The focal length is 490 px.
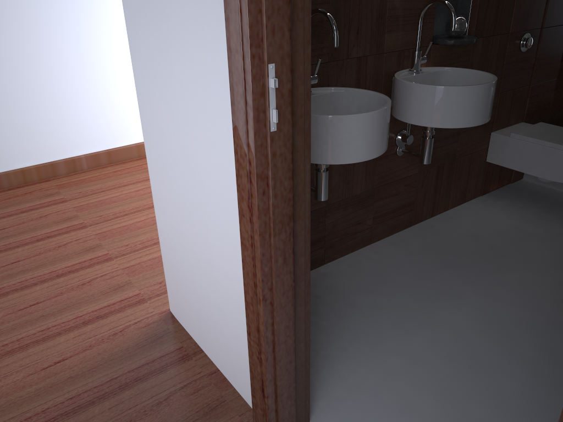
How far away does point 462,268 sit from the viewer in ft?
7.57

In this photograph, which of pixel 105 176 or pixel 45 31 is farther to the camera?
pixel 105 176

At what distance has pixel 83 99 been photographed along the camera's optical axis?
340 centimetres

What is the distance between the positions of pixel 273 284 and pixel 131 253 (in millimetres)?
1501

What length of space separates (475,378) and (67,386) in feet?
4.66

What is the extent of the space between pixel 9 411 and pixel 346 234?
154 centimetres

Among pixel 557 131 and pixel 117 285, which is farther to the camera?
pixel 557 131

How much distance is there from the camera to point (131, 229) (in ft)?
8.94

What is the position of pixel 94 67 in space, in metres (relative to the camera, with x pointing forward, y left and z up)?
(3.37, 1.29, 0.99)

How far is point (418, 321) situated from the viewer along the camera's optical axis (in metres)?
1.97

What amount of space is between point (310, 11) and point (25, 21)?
2.73 meters

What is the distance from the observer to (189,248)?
5.40ft

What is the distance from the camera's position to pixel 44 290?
2.21 m

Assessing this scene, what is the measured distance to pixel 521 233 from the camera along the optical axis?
2586 mm

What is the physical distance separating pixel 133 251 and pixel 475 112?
1.74 metres

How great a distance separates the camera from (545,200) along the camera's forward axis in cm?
294

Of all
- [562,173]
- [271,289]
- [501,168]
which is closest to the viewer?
[271,289]

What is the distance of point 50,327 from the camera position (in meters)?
1.99

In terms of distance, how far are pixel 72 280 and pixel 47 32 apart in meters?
1.78

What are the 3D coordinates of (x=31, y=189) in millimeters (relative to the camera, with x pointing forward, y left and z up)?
(3263, 1673, 145)

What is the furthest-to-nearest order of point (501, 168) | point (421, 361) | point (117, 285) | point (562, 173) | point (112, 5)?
1. point (112, 5)
2. point (501, 168)
3. point (562, 173)
4. point (117, 285)
5. point (421, 361)

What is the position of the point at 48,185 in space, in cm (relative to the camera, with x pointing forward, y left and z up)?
(332, 158, 17)

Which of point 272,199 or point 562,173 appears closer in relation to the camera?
point 272,199
